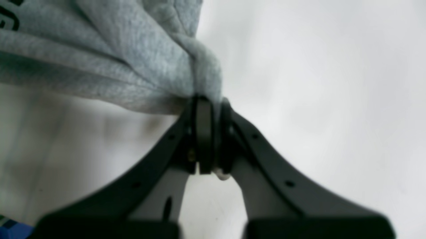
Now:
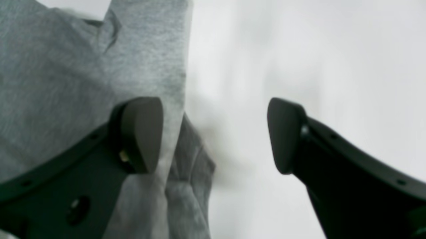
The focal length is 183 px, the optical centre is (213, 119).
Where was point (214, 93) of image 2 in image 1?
out of view
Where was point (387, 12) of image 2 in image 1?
out of view
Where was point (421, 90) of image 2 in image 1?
out of view
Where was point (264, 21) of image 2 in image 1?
out of view
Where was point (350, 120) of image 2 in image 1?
out of view
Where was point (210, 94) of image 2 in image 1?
out of view
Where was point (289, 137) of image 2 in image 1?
on the gripper
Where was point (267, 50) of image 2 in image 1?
out of view
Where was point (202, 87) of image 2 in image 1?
out of view
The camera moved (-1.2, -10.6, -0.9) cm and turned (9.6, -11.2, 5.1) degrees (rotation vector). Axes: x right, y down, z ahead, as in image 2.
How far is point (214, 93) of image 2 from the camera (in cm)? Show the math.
Same point in image 1: out of view, so can't triangulate
Depth ≈ 18.7 cm
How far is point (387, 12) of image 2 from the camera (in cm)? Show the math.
Same point in image 1: out of view, so can't triangulate
Depth ≈ 19.2 cm
